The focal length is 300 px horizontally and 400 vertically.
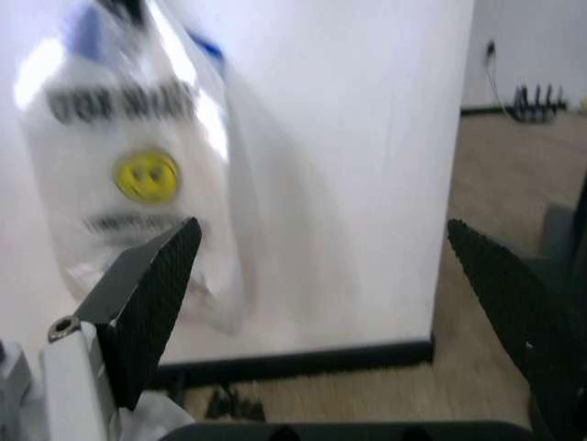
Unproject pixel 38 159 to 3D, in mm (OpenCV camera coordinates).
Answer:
(-374, -71, 440)

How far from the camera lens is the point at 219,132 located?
37.7cm

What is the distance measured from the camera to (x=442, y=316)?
2.541 ft

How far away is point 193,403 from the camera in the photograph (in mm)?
620

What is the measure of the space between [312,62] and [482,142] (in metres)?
2.066

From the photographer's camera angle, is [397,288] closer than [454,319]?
Yes

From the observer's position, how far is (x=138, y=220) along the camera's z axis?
481 millimetres

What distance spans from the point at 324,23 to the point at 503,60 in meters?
2.925

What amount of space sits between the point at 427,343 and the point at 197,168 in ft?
1.812

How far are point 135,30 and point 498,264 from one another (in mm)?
464

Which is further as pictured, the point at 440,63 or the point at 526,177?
the point at 526,177

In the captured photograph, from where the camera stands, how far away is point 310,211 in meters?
0.541

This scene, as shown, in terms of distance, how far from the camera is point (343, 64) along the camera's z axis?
46.8 cm

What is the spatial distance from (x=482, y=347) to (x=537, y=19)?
288.0 cm

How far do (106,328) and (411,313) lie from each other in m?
0.645

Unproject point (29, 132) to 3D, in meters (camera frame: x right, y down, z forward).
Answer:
(-0.376, -0.098, 0.428)

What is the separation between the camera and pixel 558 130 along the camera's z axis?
2.244 m

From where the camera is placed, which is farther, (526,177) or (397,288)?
(526,177)

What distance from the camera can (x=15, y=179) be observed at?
49.4cm

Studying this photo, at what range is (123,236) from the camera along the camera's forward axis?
1.602 ft

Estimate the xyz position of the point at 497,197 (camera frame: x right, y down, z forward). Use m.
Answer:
(0.947, -0.086, 1.345)

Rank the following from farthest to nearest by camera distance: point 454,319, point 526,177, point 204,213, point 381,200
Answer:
point 526,177, point 454,319, point 381,200, point 204,213

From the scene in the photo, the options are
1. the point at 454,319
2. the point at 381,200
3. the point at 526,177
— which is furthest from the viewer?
the point at 526,177
